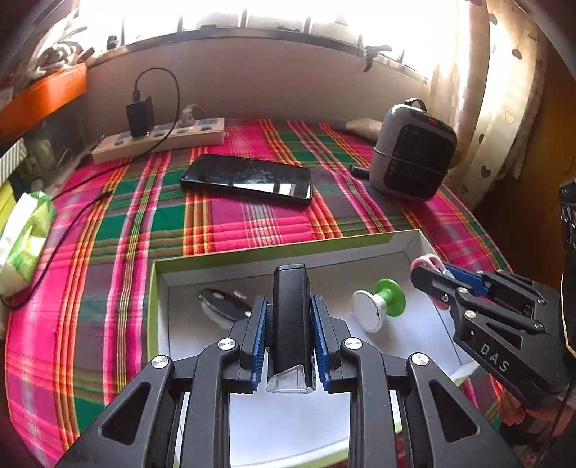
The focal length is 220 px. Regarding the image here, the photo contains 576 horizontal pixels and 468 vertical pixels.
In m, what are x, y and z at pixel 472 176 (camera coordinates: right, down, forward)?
(0.726, -0.268, 0.618)

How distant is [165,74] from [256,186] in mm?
374

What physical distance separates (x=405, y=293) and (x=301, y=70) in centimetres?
48.4

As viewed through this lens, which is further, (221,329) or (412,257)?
(412,257)

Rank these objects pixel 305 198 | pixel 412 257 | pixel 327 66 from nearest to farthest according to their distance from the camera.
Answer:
pixel 412 257 → pixel 305 198 → pixel 327 66

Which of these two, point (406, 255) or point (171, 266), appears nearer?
point (171, 266)

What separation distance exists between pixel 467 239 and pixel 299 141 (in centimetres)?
33.6

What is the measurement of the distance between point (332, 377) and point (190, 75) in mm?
531

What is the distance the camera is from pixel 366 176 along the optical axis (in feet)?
1.02

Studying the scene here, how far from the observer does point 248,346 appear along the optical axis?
78 mm

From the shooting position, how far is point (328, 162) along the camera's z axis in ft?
1.09

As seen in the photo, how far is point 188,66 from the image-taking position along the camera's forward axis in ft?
1.04

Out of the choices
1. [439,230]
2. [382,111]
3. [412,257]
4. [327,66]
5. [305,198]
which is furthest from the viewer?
[382,111]

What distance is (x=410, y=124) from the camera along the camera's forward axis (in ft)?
0.69

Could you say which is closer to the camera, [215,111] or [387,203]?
[387,203]

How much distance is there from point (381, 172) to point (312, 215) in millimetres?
119

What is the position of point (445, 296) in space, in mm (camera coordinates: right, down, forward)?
(103, 34, 116)

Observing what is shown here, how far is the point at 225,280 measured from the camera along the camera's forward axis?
0.558 feet

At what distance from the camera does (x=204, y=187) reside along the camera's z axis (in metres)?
0.24

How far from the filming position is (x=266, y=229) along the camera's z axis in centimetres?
21.6

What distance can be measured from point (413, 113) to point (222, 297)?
0.931ft

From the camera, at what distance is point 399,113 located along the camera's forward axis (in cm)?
21.2

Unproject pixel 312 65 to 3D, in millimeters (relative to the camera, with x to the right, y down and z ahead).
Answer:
(55, -403, 376)
